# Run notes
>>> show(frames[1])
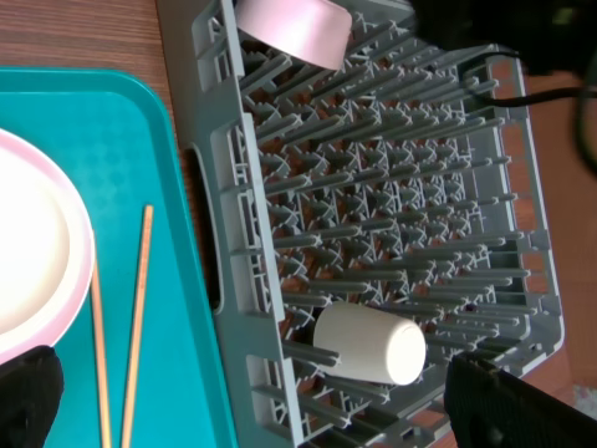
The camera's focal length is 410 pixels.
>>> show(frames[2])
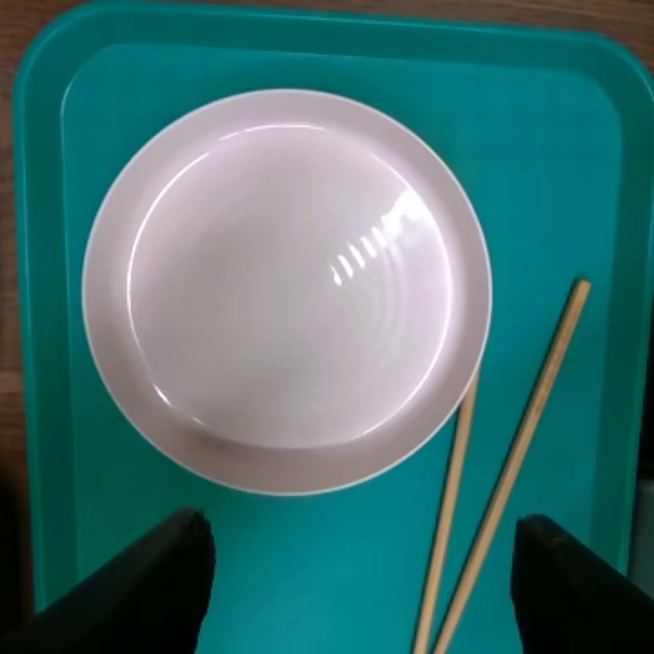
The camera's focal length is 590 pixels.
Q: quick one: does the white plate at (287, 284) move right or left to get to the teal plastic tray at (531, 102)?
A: right
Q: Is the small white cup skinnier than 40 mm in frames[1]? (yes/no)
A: no
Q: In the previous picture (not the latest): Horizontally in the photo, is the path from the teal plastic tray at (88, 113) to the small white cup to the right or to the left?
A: right
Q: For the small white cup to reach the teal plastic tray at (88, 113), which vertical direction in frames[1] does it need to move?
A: up
